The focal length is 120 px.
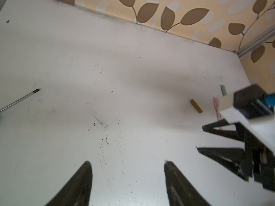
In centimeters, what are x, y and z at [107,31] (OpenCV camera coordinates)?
(-12.0, -26.8, 44.9)

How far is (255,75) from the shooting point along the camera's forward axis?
709mm

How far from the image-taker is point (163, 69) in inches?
18.85

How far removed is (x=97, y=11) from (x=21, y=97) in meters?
0.43

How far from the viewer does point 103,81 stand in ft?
1.20

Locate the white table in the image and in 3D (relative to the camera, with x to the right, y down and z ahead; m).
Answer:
(143, 103), at (0.018, 0.001, 0.389)

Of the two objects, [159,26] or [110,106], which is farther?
[159,26]

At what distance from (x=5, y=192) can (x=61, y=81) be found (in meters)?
0.25

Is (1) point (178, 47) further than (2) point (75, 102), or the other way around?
(1) point (178, 47)

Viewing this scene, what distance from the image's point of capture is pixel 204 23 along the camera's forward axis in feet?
1.93

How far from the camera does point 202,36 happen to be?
64.8 cm

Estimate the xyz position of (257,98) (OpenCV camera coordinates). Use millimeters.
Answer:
(142, -5, 148)

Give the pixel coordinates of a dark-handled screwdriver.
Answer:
(15,101)

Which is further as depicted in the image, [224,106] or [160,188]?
[160,188]

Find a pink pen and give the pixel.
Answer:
(217, 108)

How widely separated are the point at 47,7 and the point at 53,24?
8.0 centimetres

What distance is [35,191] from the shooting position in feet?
0.74

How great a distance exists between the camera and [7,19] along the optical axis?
324 mm

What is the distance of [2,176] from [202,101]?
2.047ft

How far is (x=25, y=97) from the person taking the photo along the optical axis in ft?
0.89
